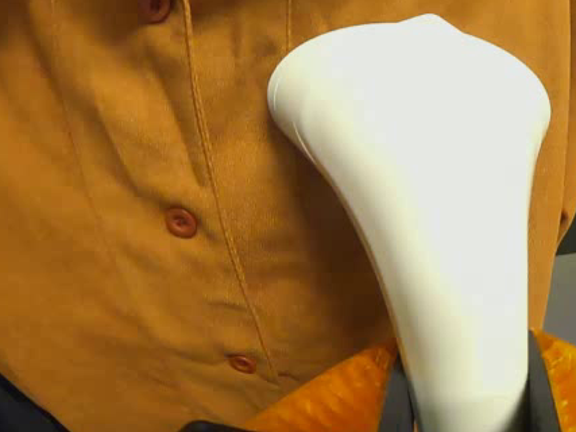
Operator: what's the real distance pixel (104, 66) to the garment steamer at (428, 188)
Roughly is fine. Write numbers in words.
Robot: Thirteen centimetres.
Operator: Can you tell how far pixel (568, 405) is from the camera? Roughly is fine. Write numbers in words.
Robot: Eight centimetres.
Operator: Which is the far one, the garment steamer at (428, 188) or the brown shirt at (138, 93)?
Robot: The brown shirt.
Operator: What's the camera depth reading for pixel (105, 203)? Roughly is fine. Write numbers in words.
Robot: Nineteen centimetres.
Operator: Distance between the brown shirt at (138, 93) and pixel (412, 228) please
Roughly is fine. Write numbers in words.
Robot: Twelve centimetres.
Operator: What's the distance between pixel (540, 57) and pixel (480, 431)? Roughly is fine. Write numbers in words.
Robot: Seventeen centimetres.
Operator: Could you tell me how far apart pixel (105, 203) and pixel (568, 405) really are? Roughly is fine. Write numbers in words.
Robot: Nineteen centimetres.
